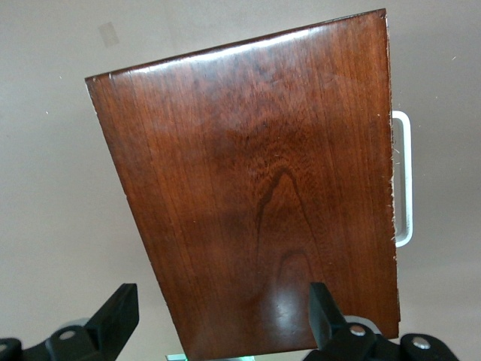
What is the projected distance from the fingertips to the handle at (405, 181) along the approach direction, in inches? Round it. 13
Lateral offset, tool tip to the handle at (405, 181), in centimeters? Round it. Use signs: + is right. +28
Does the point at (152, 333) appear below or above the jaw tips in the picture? below
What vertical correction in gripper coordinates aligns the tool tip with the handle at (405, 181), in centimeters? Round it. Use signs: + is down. -4
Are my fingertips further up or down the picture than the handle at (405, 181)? down
